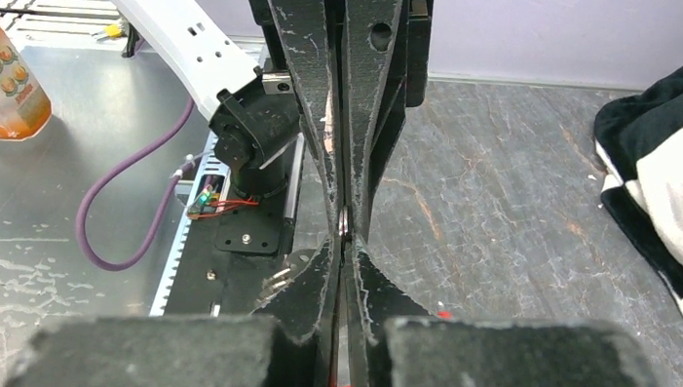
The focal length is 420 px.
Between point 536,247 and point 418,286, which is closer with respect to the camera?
point 418,286

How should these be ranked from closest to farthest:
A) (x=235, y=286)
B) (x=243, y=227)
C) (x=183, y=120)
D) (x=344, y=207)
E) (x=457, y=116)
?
(x=344, y=207), (x=235, y=286), (x=243, y=227), (x=183, y=120), (x=457, y=116)

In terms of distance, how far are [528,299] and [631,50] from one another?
1.687 feet

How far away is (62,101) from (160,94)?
0.434 feet

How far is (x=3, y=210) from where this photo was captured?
482mm

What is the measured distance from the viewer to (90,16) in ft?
2.383

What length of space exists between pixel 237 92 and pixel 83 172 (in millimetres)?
265

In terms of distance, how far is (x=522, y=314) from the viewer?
0.429 metres

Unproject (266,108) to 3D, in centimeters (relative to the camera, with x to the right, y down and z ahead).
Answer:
(-7.1, -8.1, 40.2)

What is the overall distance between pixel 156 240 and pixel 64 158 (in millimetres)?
186

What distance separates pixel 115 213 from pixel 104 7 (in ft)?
1.526

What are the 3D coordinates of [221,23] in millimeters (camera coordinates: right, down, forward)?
(-198, -280, 698)

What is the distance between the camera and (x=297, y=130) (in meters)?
0.425

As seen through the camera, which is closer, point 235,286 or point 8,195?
point 235,286

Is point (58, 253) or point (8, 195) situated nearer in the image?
point (58, 253)

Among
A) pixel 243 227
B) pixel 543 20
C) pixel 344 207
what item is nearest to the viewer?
pixel 344 207

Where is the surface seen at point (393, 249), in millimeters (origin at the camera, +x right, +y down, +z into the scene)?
(58, 62, 472)

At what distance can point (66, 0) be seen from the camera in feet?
2.476

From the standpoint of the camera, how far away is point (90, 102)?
0.597 metres

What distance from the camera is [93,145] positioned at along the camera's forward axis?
548 mm

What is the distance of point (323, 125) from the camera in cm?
15.1

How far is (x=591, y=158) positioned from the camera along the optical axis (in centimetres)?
56.7

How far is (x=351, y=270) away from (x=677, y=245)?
48.7cm
